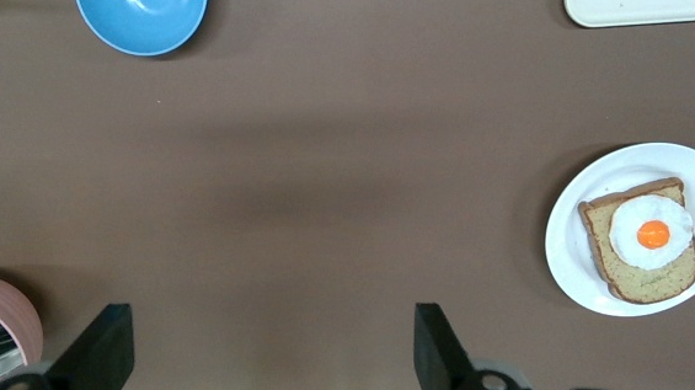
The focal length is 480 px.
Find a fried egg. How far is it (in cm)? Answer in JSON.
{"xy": [650, 225], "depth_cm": 55.5}
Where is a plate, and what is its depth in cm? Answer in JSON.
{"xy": [627, 167], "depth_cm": 56.0}
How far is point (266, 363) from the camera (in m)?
0.64
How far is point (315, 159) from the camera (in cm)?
57.4
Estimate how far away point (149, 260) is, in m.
0.61
